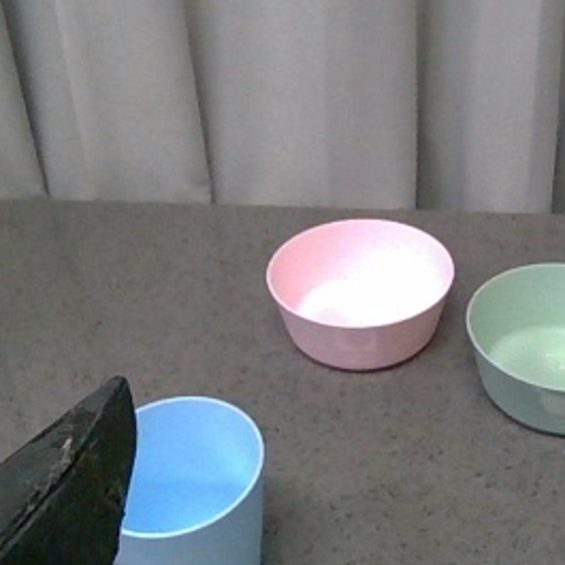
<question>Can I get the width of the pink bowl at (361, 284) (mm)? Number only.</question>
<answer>114</answer>
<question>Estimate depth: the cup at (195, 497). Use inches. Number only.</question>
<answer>16.4</answer>
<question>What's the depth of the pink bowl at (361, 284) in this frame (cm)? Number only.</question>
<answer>60.2</answer>
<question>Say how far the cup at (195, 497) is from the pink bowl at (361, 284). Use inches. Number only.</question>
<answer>8.6</answer>
